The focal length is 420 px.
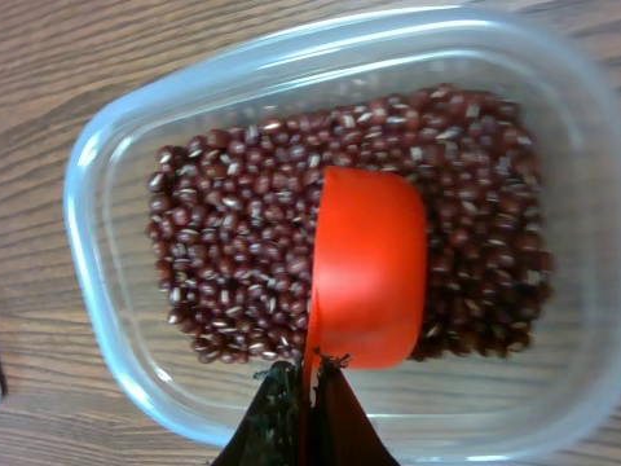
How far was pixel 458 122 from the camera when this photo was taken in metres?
0.128

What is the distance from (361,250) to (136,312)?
16.5 centimetres

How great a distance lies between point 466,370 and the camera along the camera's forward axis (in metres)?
0.180

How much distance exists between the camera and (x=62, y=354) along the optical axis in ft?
0.851

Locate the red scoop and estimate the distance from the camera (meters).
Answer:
(366, 266), 0.114 meters

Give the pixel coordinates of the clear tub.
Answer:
(100, 143)

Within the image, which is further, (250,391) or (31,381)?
(31,381)

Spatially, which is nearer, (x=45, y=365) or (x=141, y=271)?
(x=141, y=271)

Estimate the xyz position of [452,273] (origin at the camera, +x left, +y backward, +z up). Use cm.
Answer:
(-4.7, -14.0, -1.4)

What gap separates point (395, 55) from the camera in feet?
0.535

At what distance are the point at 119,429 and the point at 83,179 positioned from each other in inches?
7.56

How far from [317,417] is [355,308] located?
44 millimetres

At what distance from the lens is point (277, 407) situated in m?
0.071

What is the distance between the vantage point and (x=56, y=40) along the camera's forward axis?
0.695ft

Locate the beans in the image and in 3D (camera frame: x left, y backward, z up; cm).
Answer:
[229,247], at (3.0, -15.8, -0.6)

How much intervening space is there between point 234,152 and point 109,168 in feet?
0.137

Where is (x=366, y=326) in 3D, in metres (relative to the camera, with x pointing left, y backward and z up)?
(-0.015, -0.115, -0.026)

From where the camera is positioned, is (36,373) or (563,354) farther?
(36,373)

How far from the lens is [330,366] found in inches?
3.51

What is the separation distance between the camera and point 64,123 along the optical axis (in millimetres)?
221
